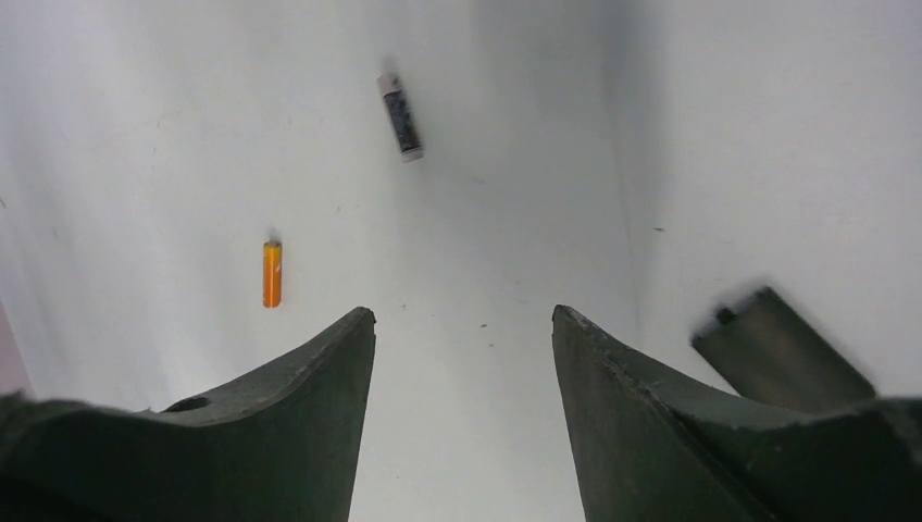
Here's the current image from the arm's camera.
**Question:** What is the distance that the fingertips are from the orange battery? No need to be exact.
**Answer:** 19cm

